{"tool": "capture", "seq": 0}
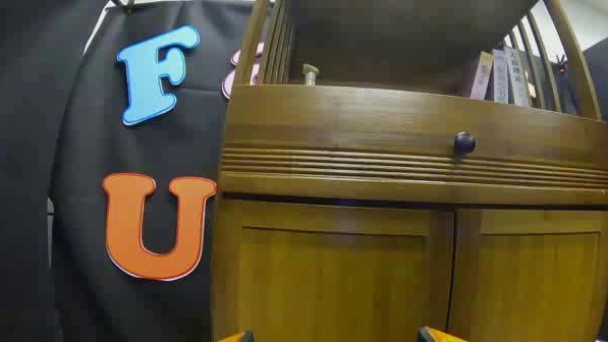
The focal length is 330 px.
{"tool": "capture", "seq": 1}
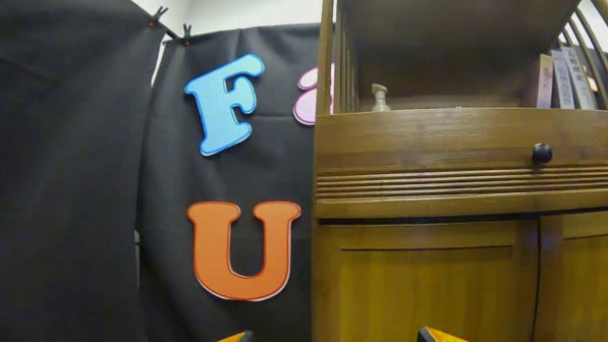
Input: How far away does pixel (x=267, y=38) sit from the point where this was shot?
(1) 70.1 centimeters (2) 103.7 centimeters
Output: 2
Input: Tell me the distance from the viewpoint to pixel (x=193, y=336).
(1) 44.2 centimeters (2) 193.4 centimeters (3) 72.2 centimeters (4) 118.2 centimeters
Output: 3
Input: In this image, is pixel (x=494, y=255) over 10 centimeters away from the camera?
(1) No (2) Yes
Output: 2
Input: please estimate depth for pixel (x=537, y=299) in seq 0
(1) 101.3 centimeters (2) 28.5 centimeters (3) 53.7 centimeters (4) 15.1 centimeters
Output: 2
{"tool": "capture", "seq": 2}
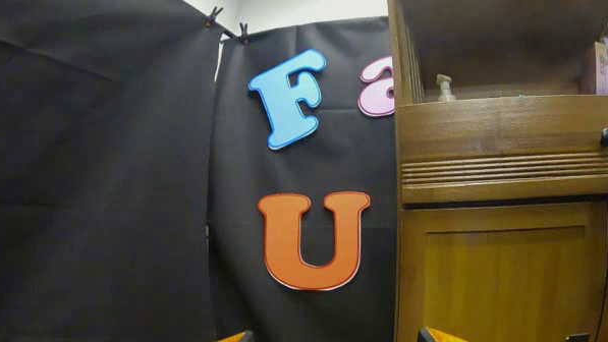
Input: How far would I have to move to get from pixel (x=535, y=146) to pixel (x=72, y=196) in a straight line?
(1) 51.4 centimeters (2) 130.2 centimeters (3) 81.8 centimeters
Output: 3
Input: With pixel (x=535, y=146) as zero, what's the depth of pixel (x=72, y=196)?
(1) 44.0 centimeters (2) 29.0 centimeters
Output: 2
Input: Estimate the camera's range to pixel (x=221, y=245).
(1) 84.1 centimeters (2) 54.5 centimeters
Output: 1
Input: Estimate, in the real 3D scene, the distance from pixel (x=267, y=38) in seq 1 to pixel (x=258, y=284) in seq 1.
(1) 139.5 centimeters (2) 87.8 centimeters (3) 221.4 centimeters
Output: 2
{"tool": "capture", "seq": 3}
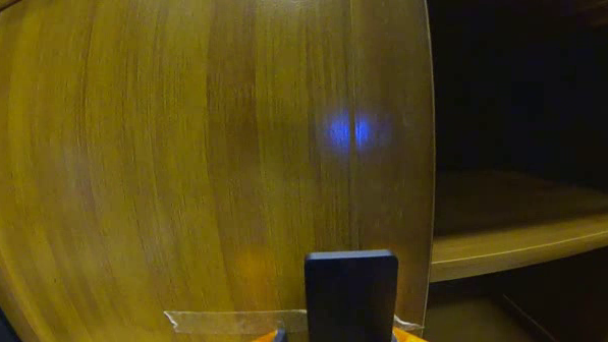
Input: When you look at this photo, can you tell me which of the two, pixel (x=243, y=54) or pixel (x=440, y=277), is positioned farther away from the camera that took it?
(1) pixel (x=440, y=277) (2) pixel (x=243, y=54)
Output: 1
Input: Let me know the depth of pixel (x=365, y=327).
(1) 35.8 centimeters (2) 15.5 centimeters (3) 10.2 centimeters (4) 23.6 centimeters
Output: 3
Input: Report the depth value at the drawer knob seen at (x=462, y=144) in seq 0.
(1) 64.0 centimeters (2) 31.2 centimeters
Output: 2
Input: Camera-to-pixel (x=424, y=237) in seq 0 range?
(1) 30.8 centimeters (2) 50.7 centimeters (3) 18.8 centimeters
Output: 1
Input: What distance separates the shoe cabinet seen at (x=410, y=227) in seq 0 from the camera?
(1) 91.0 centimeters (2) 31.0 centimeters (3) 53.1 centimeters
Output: 2
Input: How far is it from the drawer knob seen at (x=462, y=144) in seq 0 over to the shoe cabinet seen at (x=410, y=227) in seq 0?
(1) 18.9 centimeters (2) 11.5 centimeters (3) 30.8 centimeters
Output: 2
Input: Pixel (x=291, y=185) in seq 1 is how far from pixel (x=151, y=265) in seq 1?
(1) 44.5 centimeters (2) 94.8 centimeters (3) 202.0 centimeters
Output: 1
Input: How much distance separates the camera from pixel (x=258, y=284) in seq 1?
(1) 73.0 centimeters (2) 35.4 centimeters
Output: 1
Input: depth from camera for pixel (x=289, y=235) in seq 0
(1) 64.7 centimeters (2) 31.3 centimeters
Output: 2
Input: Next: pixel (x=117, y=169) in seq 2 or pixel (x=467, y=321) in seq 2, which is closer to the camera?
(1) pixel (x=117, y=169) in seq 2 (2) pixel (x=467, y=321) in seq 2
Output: 2
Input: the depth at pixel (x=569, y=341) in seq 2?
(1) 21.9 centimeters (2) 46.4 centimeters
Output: 1
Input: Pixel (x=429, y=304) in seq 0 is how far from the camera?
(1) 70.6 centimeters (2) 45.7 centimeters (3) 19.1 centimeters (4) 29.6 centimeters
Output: 4
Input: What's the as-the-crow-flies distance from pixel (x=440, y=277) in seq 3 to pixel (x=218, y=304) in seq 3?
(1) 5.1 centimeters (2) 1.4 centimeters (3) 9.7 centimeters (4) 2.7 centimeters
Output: 3
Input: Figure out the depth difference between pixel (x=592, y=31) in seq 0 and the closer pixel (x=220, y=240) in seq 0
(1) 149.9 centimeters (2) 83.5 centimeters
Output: 2
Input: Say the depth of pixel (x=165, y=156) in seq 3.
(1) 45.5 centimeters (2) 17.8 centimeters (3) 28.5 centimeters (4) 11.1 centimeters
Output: 4
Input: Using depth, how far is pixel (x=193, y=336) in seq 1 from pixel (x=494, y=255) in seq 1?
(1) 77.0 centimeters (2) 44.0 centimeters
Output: 1
